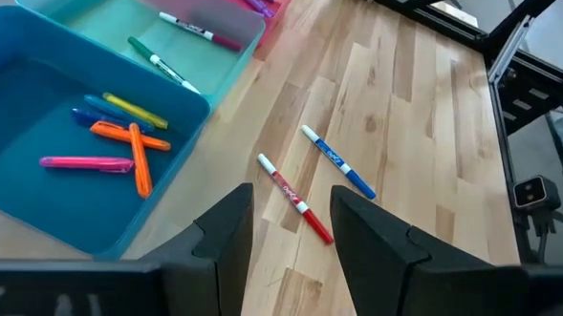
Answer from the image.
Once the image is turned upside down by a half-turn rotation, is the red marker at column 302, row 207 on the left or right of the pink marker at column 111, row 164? left
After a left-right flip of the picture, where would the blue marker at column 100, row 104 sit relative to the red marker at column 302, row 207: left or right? right
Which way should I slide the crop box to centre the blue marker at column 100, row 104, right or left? left
